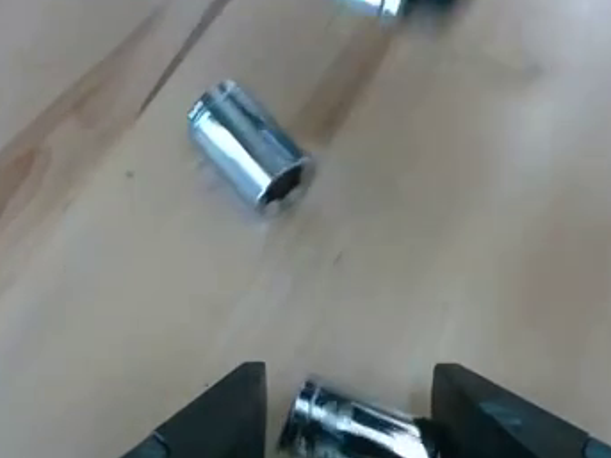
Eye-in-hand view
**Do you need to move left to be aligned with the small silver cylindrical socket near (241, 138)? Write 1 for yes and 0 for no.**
1

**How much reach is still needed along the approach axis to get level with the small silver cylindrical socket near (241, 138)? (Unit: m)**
0.026 metres.

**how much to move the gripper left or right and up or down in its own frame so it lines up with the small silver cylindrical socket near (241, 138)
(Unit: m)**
Left 0.022 metres / up 0.043 metres.

